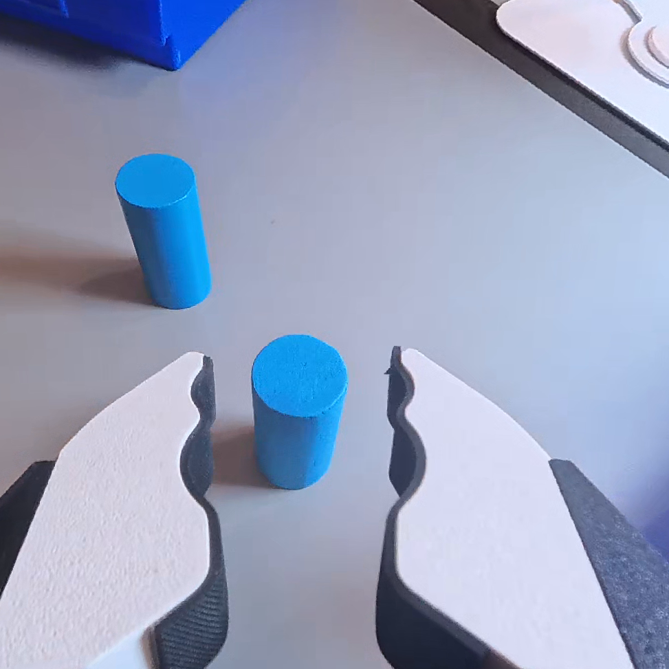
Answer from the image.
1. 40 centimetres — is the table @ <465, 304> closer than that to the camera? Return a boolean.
true
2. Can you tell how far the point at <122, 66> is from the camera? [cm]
35.0 centimetres
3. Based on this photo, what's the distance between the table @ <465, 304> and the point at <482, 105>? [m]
0.154 metres
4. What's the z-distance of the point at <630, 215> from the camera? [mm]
316 millimetres
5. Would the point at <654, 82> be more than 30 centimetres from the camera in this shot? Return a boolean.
true
